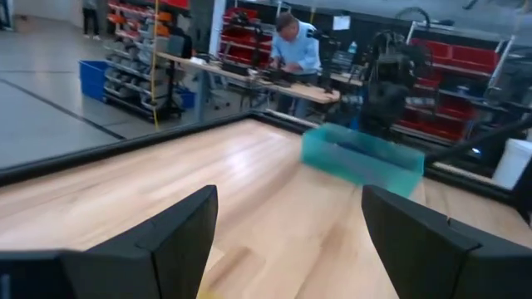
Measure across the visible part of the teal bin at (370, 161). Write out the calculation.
Physical size ≈ 24.3 cm
Opposite edges: (302, 140), (420, 178)
Size in the image = √((420 − 302)² + (178 − 140)²) = 124 px
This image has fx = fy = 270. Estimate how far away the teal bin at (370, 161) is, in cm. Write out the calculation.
Depth = focal length × physical size ÷ size in the image = 270 × 24.3 ÷ 124 = 52.9 cm
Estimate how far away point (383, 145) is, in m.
0.695
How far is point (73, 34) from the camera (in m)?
4.583
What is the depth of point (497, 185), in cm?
68.6
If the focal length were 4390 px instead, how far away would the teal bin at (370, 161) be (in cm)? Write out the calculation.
Depth = focal length × physical size ÷ size in the image = 4390 × 24.3 ÷ 124 = 860.3 cm
